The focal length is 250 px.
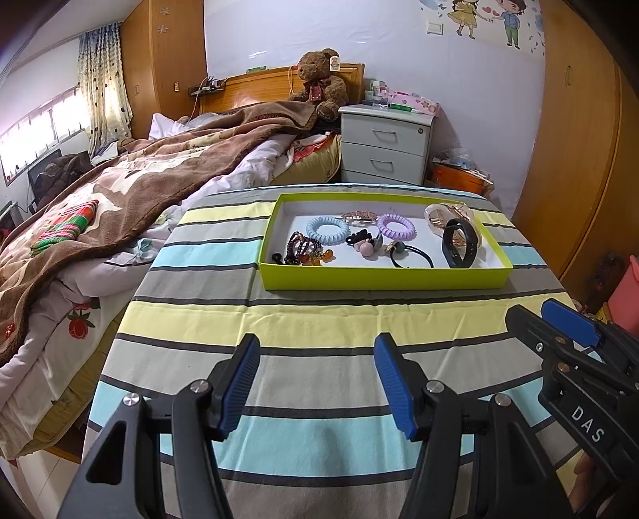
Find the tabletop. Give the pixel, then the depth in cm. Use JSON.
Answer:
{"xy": [319, 319], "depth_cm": 21.4}

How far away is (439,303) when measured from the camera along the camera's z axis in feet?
0.732

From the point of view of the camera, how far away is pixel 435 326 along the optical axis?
8.03 inches

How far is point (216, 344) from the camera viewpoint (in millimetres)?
195

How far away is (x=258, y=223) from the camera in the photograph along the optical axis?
1.074 feet

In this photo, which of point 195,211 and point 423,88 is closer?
point 195,211

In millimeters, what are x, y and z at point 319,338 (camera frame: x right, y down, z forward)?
(3, 53, 200)

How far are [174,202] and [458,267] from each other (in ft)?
1.953

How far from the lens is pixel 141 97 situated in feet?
4.317

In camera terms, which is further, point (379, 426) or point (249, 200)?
point (249, 200)

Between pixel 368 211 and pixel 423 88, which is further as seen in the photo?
pixel 423 88

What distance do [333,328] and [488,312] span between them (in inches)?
6.53

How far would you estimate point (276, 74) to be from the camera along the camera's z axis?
1.236 meters

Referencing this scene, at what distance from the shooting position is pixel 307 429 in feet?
0.477

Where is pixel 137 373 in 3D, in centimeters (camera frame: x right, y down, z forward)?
(-16.3, 9.0, 16.7)

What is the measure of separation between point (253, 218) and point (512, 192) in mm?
1506

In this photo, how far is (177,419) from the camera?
0.058 meters

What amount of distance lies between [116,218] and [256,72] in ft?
5.004
